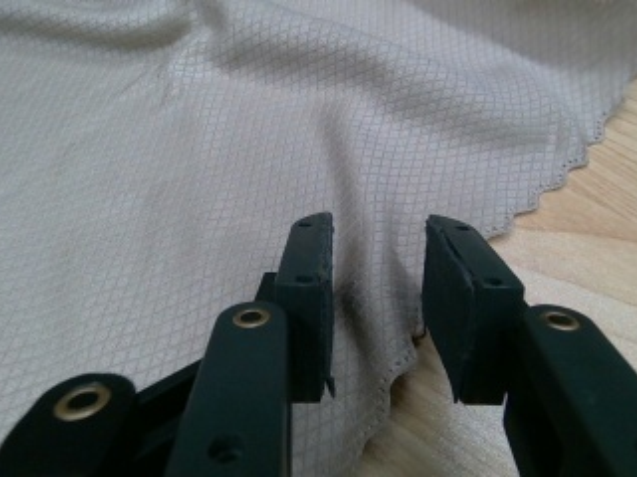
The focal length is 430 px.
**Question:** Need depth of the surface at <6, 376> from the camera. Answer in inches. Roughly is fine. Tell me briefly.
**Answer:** About 4 in.

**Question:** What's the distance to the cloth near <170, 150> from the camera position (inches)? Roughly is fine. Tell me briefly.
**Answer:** 5 in.

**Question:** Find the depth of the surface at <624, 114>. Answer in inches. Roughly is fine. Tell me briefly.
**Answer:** Around 6 in.

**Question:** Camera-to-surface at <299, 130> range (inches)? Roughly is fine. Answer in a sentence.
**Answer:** The depth is 5 in.

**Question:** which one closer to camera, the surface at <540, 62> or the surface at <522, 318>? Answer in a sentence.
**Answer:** The surface at <522, 318> is the nearer one.

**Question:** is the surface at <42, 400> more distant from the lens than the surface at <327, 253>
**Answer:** No.

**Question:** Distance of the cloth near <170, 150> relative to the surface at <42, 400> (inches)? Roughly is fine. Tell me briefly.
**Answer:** Straight line: 4 in.

